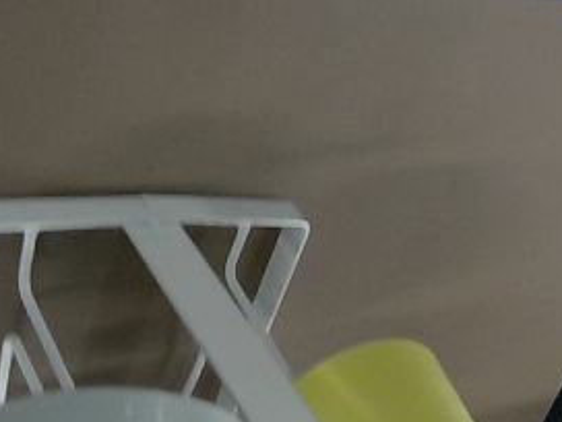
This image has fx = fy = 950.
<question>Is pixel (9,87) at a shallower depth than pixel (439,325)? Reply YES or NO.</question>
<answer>YES.</answer>
